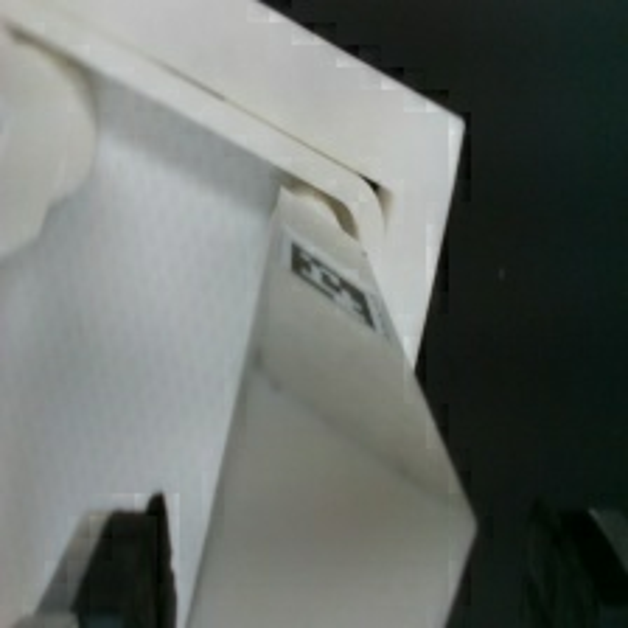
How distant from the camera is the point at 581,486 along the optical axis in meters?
0.212

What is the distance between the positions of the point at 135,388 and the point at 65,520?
0.048m

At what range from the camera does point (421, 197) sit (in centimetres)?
16.1

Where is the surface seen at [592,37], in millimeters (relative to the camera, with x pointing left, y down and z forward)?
(-113, -63, 183)

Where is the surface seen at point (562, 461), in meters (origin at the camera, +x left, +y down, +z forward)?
(-0.115, 0.040, 0.210)

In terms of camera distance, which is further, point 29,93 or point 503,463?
point 503,463

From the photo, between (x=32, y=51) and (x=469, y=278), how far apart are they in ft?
0.569

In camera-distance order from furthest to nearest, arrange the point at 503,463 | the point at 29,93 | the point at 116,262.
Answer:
the point at 503,463 > the point at 116,262 > the point at 29,93

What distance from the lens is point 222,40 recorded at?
0.493ft

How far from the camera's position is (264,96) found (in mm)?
154

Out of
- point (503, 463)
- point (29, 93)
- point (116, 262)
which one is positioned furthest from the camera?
point (503, 463)

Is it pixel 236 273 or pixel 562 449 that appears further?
pixel 562 449

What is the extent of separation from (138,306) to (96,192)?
0.100ft

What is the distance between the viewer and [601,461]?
0.211m

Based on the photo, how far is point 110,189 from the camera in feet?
0.587

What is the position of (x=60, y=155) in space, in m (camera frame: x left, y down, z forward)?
(0.089, -0.030, 0.153)

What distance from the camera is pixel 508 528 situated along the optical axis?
21.3cm

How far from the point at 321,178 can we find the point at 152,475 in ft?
0.355

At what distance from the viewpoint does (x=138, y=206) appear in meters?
0.181

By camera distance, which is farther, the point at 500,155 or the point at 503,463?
the point at 503,463

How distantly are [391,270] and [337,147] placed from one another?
0.032 m

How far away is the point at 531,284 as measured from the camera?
0.196 metres

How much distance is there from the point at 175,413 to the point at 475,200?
140 millimetres
